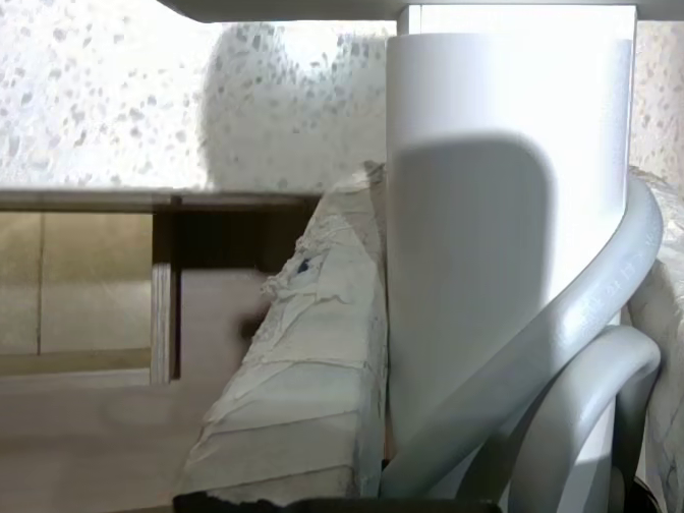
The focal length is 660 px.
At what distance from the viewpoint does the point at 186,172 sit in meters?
0.264

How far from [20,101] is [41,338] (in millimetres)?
870

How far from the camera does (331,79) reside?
0.275m

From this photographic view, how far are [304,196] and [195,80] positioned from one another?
0.061 m

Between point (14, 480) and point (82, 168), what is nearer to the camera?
point (82, 168)

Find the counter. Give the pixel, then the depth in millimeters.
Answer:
(3, 40), 256 millimeters

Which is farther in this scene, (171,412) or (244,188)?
(171,412)

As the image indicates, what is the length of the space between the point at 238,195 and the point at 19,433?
2.123 ft

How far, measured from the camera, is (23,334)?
1.043 meters

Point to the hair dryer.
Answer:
[511, 192]

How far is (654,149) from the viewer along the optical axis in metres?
0.296

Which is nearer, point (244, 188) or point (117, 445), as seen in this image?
point (244, 188)

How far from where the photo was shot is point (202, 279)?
834mm

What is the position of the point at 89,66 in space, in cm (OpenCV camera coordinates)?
(-9.2, -7.1, 26.0)

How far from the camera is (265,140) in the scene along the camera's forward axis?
27.0cm

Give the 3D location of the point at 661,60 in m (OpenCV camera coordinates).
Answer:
(0.156, -0.096, 0.299)

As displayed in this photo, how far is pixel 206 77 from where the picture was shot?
26.7cm

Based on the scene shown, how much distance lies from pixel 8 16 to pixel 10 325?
0.878 metres

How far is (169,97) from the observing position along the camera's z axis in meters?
0.264
